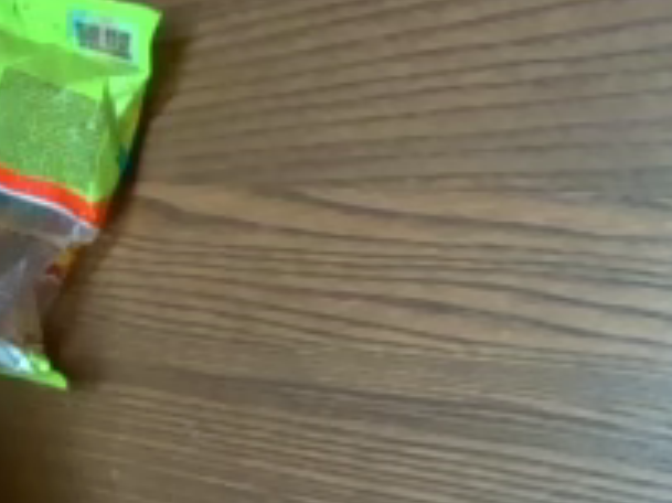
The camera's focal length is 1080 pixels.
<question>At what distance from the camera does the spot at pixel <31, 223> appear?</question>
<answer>Around 17.7 in.</answer>
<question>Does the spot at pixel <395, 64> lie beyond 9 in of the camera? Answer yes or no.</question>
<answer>Yes.</answer>
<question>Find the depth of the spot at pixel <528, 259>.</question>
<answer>Around 14.4 in.</answer>
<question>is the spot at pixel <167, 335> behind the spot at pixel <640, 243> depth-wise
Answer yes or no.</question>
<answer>Yes.</answer>
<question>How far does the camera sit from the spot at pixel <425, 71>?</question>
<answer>Around 15.5 in.</answer>
